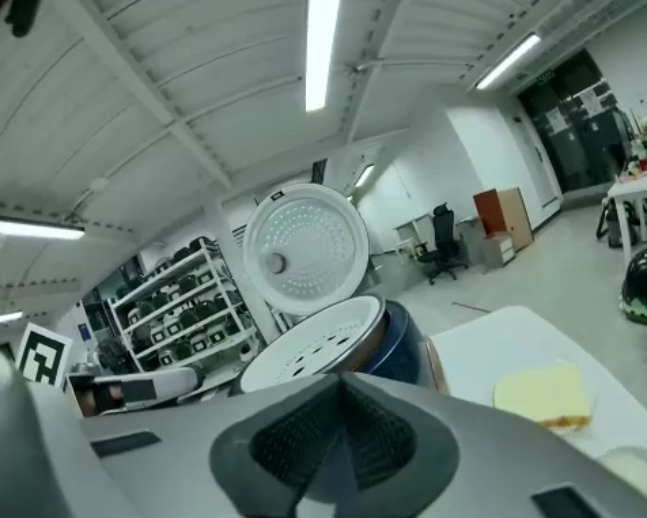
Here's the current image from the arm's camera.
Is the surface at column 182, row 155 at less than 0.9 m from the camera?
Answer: No
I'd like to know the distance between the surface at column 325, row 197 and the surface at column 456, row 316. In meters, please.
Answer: 1.95 m
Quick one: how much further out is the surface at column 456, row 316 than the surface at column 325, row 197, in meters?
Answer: 1.31 m
